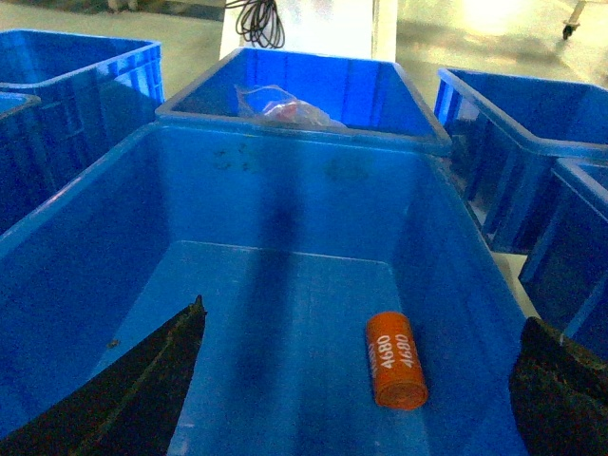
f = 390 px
[request] Give me the width of the orange cap, please.
[reply] 41 mm
[request] Give me a length estimate for the orange cap.
[reply] 88 mm
[request] Guess how far the orange cap is from the lens.
[reply] 331 mm
